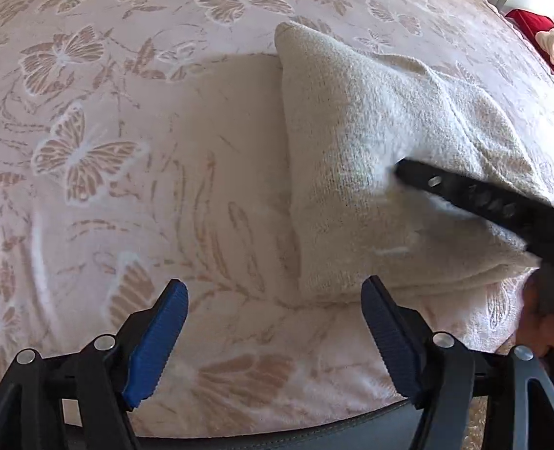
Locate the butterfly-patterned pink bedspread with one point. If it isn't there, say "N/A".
(88, 138)

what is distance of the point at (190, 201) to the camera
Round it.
Around 0.22 m.

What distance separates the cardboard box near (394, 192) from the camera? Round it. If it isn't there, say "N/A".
N/A

